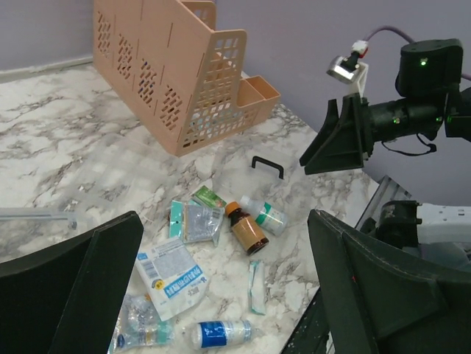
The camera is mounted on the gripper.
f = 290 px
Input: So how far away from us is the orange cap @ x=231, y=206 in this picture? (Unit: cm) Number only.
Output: 53.7
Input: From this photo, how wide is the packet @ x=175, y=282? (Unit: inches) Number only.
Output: 3.3
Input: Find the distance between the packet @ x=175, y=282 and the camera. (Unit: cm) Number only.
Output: 42.2
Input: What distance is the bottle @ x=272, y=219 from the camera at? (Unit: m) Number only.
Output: 0.550
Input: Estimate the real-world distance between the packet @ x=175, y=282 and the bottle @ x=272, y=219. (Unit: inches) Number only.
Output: 8.5
